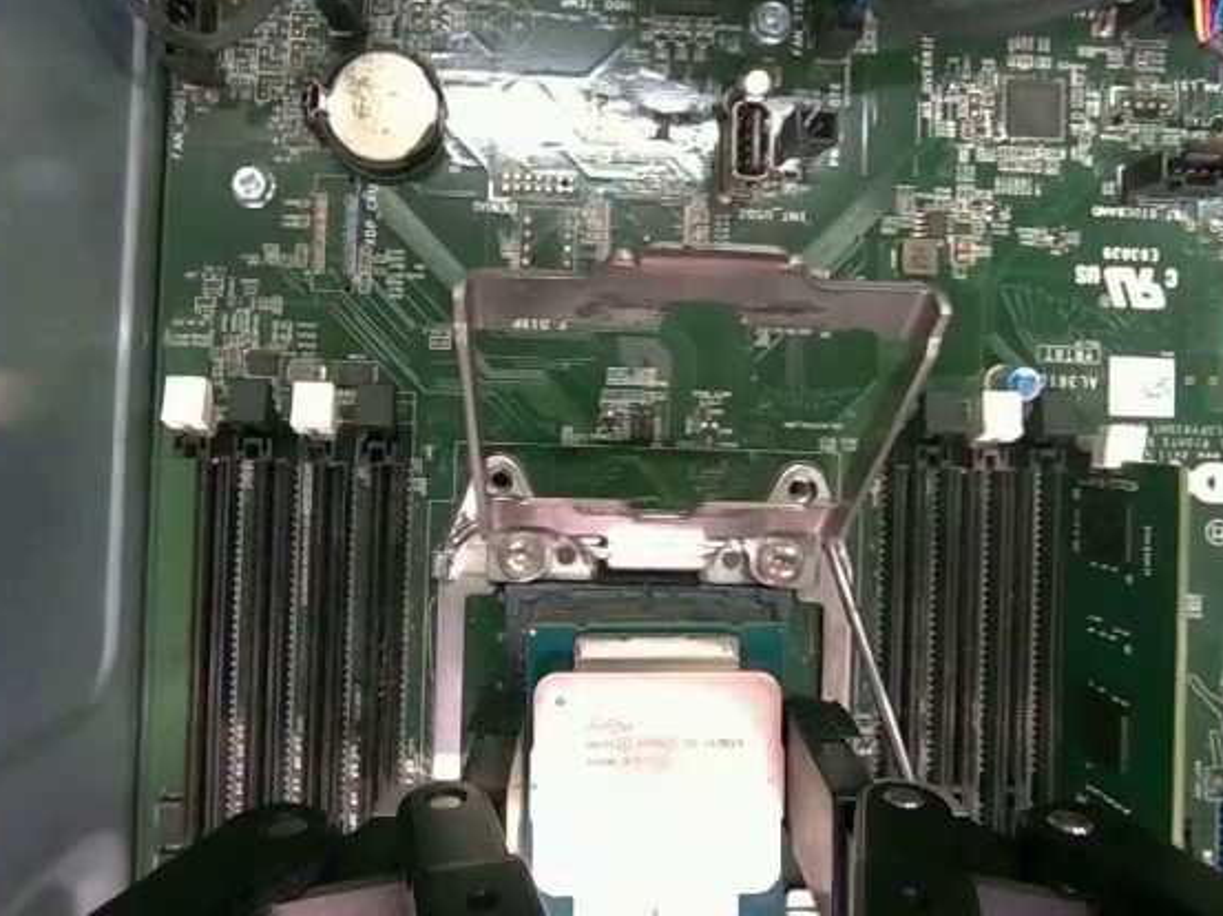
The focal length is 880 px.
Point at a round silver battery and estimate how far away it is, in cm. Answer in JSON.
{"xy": [381, 107], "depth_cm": 15.5}
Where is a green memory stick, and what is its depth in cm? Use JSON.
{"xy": [1122, 653], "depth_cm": 14.4}
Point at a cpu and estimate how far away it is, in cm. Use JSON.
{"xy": [657, 786], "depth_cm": 14.9}
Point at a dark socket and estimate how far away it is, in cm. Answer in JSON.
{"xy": [631, 613], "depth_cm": 15.6}
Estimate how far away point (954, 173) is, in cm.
16.7
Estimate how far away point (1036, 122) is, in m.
0.168
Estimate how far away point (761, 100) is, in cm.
15.1
